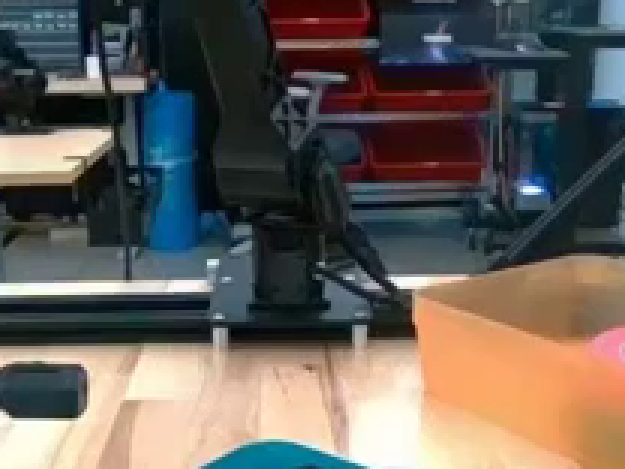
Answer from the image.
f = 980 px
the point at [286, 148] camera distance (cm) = 70.1
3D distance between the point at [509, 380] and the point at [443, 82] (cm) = 386.8
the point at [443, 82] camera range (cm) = 435.3
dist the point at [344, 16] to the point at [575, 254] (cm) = 345.5
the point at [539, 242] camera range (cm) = 78.8
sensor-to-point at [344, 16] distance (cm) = 415.9
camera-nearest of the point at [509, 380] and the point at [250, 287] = point at [509, 380]
